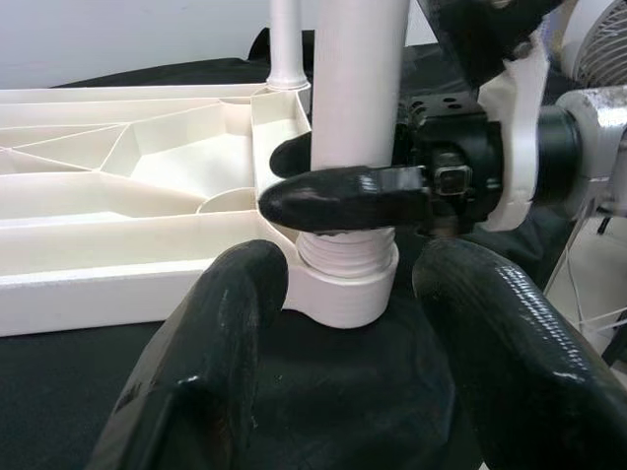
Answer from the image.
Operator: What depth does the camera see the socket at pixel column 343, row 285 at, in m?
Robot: 0.200
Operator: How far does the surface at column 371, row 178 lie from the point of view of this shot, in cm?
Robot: 16.3
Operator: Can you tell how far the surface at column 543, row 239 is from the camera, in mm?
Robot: 285
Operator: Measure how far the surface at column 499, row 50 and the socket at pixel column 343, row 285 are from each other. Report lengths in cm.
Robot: 12.0
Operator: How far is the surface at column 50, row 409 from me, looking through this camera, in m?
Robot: 0.174
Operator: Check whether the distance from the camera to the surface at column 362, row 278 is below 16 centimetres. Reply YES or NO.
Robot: NO
